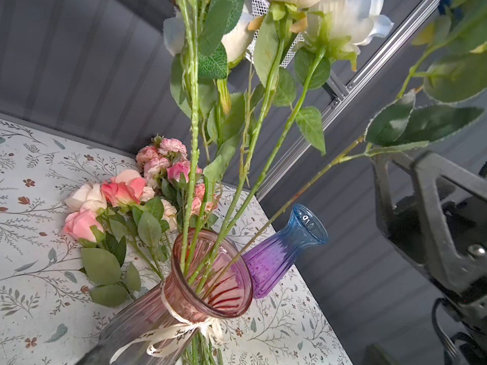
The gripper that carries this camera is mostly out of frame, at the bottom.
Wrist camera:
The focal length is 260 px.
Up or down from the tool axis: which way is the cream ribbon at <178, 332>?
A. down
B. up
A
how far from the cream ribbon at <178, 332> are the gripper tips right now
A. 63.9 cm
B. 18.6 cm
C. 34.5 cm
B
